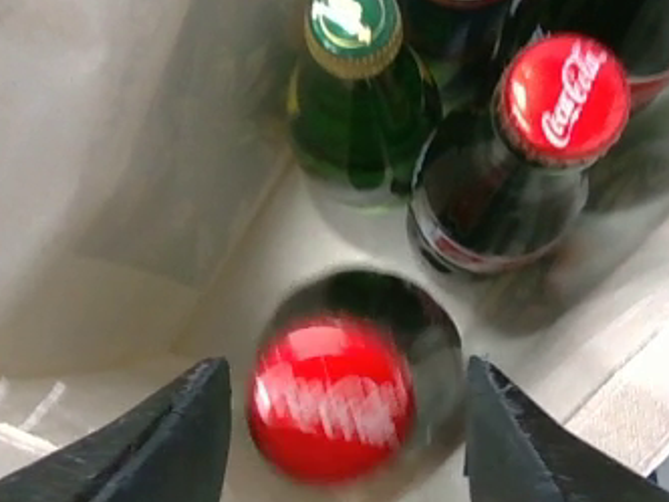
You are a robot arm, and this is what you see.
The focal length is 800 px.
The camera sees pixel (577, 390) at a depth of 7.0 in.
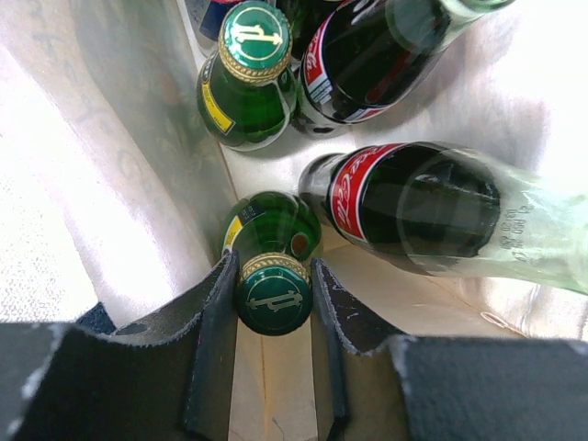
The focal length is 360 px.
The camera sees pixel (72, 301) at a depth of 12.4 in.
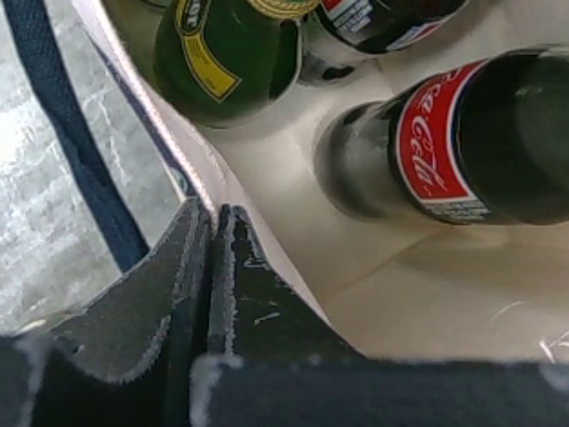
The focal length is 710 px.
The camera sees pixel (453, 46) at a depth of 13.7 in.
